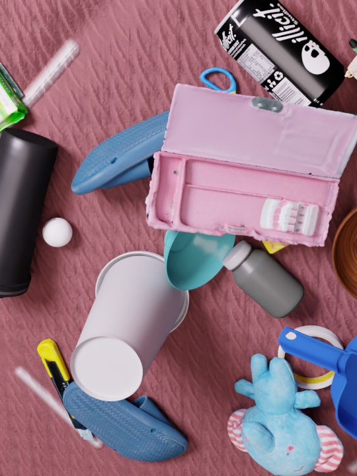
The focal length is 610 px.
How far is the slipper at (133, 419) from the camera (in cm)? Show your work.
Opposite edges: (73, 382), (170, 458)
True span parallel to the image plane ≈ 18.6 cm
Apparent span = √((170 - 73)² + (458 - 382)²) = 123 px
Distance = focal length · true span / apparent span = 610 · 18.6 / 123 = 92.2 cm
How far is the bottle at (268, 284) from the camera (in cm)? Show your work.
Opposite edges: (231, 249), (295, 308)
True span parallel to the image plane ≈ 11.6 cm
Apparent span = √((295 - 231)² + (308 - 249)²) = 87 px
Distance = focal length · true span / apparent span = 610 · 11.6 / 87 = 81.3 cm
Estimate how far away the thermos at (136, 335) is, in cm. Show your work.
Opposite edges: (162, 257), (78, 386)
True span parallel to the image plane ≈ 19.5 cm
Apparent span = √((162 - 78)² + (386 - 257)²) = 154 px
Distance = focal length · true span / apparent span = 610 · 19.5 / 154 = 77.2 cm
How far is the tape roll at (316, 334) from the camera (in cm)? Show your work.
Opposite edges: (277, 348), (343, 348)
True span parallel to the image plane ≈ 9.3 cm
Apparent span = 343 - 277 = 66 px
Distance = focal length · true span / apparent span = 610 · 9.3 / 66 = 86.0 cm
